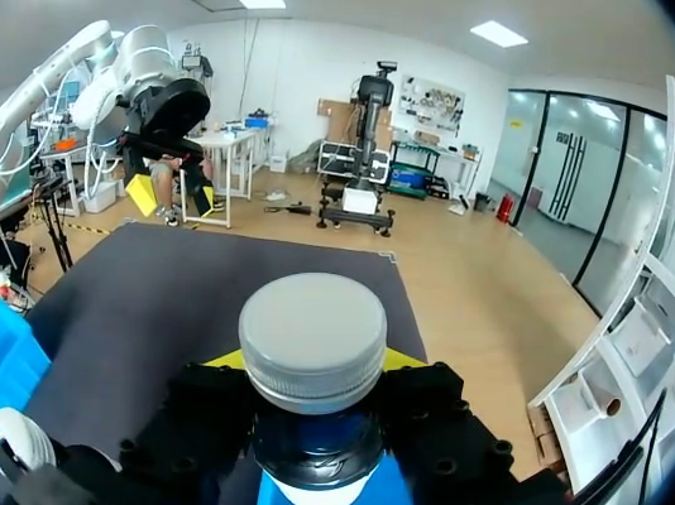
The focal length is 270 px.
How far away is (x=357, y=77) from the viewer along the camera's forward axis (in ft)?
11.073

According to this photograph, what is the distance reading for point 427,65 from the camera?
322.0cm

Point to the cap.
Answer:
[314,340]

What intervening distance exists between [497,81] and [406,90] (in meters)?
1.703

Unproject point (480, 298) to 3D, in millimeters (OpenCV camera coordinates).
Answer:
(1100, 354, 1819)

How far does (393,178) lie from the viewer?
3707 mm

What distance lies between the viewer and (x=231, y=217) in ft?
7.692

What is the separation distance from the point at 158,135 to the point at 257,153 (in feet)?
11.919

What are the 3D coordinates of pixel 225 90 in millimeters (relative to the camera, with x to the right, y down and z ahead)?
(-1742, -2572, 3385)

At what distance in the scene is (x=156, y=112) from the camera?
22.3 cm

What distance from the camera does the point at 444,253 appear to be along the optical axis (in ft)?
7.702

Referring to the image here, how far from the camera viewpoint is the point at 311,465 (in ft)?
0.243

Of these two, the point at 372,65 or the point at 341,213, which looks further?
the point at 372,65

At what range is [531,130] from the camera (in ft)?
9.745

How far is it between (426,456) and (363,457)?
42 millimetres

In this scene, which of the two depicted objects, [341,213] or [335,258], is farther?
[341,213]

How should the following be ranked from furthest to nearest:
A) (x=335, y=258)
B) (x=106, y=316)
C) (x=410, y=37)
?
(x=410, y=37)
(x=335, y=258)
(x=106, y=316)

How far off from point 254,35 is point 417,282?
4.155 metres
